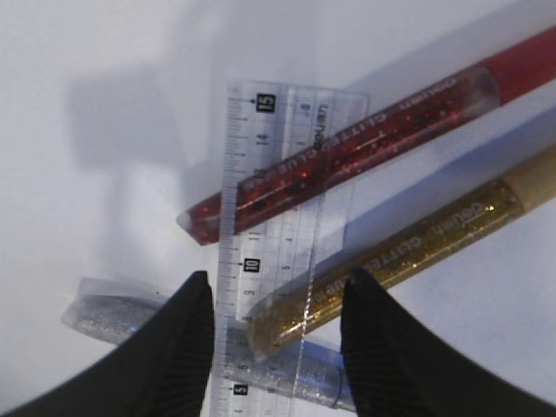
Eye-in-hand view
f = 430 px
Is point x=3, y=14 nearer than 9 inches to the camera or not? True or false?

true

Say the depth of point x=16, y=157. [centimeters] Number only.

13.1

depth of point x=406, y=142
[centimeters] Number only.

12.0

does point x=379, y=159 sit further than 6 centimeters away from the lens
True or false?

true

